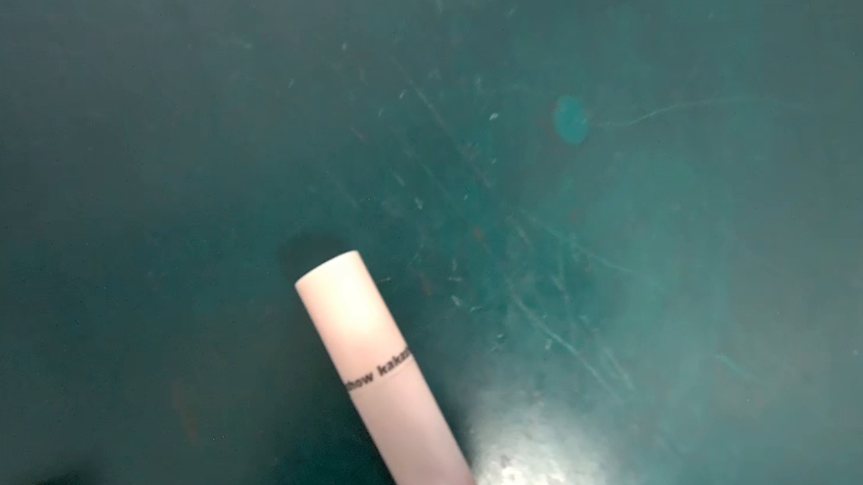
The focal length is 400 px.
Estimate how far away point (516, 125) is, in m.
0.12
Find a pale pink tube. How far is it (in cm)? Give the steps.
Location: (384, 381)
Edges: (379, 451), (443, 418)
Apparent size = sqrt((443 - 379)^2 + (451 - 418)^2) = 72 px
Actual size ≈ 1.8 cm
Distance = focal length * actual size / apparent size = 400 * 1.8 / 72 = 10.0 cm
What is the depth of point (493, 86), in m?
0.12
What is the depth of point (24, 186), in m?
0.10
